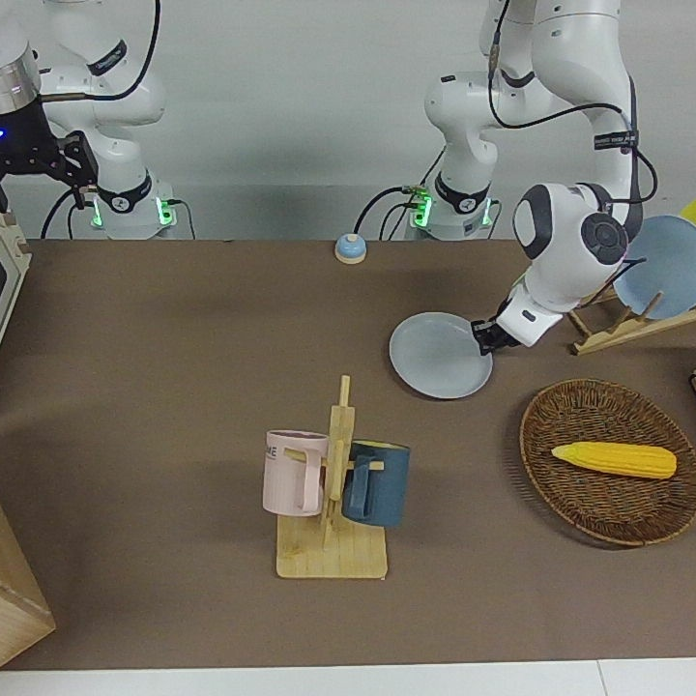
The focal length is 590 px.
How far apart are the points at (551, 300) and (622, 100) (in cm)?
28.8
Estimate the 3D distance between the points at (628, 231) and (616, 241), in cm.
10.4
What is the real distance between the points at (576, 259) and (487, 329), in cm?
22.7
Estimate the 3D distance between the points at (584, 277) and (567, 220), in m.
0.080
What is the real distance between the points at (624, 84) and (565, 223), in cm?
21.5
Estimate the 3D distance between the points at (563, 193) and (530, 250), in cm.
8.8
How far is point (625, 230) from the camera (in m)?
0.844
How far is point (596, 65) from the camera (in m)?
0.785
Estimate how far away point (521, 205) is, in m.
0.859
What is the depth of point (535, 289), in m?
0.849
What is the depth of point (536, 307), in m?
0.860
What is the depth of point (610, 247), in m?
0.760
